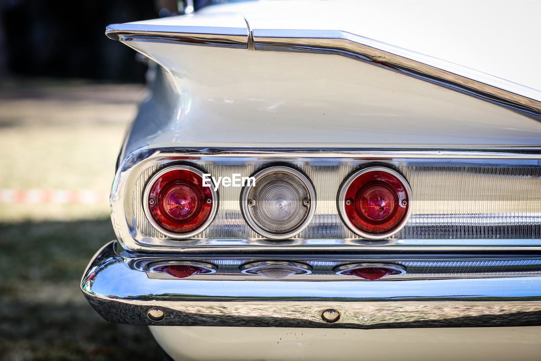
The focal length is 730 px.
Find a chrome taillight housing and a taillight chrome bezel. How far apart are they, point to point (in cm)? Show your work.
Chrome taillight housing: at (278, 202), depth ≈ 116.1 cm
Taillight chrome bezel: at (148, 204), depth ≈ 115.4 cm
Offset in the image plane ≈ 20.8 cm
Depth offset = 116.1 - 115.4 = 0.7 cm
Straight-line distance = √(offset in the image plane² + depth offset²) = √(20.8² + 0.7²) = 20.8 cm
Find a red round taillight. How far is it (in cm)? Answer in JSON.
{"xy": [179, 201], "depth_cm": 115.5}
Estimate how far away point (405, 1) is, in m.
1.308
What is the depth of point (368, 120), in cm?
114.4
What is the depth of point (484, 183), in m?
1.160
